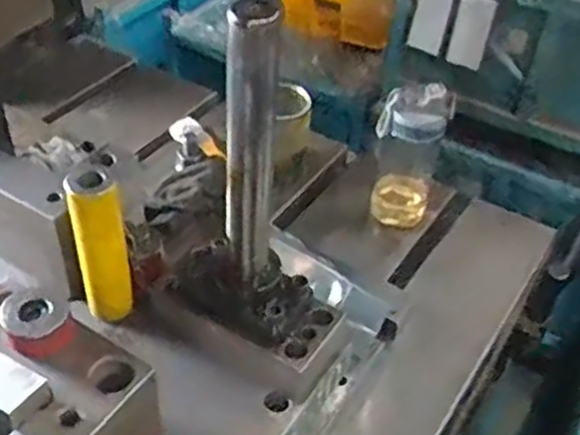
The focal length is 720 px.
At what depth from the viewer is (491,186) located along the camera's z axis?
6.603 feet

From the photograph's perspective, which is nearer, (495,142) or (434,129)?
(434,129)

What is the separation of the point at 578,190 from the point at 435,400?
1315 mm

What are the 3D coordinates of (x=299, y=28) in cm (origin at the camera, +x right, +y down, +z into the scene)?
(2.7, -59.2, 231.6)

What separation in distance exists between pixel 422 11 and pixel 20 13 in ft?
5.143

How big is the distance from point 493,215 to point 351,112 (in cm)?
118.1

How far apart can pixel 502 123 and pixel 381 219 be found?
1.013 metres

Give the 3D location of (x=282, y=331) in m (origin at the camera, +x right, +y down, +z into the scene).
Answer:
(-0.006, 0.087, 0.543)

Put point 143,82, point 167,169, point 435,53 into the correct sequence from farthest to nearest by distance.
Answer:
point 435,53 → point 143,82 → point 167,169

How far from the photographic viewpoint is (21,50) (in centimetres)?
105.0

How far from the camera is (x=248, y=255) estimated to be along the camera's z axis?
0.539 metres

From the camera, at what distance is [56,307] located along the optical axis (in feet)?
1.528

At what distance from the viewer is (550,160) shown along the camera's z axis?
6.119 feet

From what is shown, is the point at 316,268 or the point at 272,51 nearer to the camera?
the point at 272,51

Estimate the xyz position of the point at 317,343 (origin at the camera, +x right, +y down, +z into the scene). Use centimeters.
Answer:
(2.1, 9.8, 55.5)

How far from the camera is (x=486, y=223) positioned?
0.948 metres

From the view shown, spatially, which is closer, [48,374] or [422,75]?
[48,374]

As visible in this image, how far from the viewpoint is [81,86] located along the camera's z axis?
1122mm

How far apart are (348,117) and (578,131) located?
0.628 meters

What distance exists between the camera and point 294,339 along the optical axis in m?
0.545

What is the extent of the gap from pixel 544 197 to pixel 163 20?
1251mm

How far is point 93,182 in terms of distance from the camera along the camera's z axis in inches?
21.58

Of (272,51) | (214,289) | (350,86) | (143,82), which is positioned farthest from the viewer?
(350,86)
